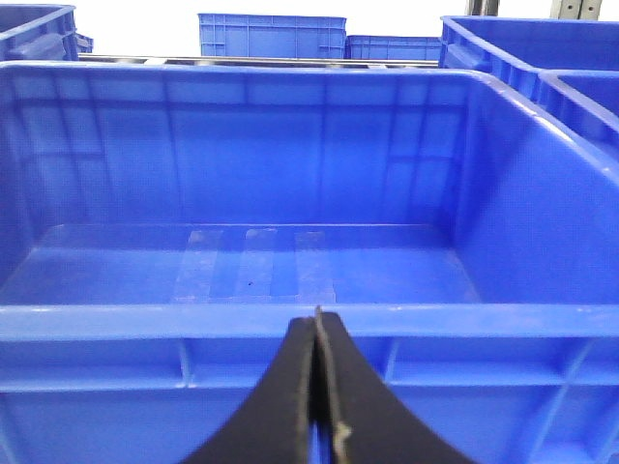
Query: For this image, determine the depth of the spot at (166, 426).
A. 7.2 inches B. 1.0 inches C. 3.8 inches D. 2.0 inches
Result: A
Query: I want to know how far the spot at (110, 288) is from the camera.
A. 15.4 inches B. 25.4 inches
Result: A
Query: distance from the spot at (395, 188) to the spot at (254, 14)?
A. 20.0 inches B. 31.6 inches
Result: B
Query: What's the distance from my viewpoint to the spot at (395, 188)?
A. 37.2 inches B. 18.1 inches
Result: B
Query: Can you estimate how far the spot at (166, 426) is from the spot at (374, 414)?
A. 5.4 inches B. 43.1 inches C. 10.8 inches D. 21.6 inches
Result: A
